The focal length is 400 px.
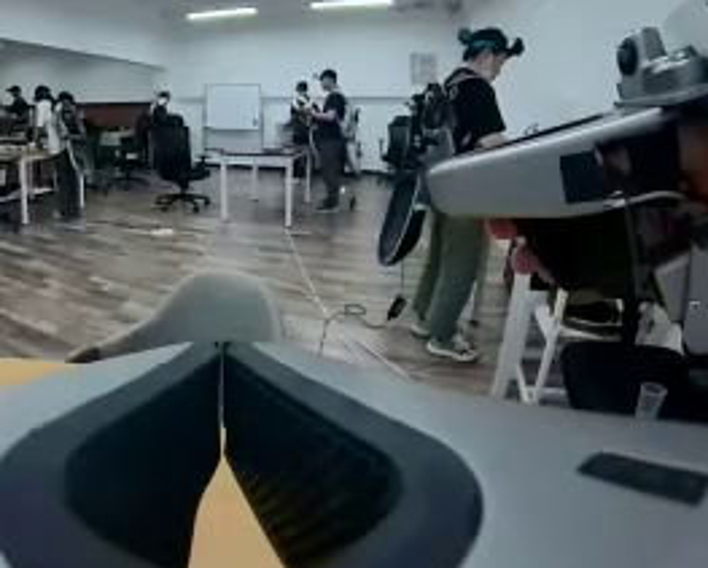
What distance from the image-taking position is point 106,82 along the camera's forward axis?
14.389ft

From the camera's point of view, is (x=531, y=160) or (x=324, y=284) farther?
(x=324, y=284)

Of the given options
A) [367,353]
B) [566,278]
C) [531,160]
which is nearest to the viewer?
[531,160]

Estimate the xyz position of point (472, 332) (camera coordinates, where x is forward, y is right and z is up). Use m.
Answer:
(2.503, 0.674, -0.286)

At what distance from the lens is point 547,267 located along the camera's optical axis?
0.221 metres

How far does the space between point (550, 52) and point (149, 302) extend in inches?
141.79

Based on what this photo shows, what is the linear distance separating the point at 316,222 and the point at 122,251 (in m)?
2.093

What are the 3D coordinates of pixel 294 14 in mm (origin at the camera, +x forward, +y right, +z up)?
(4900, -639, 3759)

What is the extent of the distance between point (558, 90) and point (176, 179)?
13.142 ft

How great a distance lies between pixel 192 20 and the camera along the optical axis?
4.512 meters

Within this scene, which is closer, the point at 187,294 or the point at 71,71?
the point at 187,294

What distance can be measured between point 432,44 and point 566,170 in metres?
6.725

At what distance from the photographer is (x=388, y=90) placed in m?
5.773

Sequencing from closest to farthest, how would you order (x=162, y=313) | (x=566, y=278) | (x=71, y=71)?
(x=566, y=278) < (x=162, y=313) < (x=71, y=71)

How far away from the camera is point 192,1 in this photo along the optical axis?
4439 mm

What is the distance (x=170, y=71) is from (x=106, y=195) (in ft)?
6.655

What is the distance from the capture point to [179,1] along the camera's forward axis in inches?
172.43

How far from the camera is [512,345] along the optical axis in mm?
1781

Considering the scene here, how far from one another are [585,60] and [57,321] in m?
3.714

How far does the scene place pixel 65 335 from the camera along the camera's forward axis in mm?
1875

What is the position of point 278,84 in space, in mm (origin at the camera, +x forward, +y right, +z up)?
(5163, -946, 2751)

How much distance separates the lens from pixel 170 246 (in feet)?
10.997
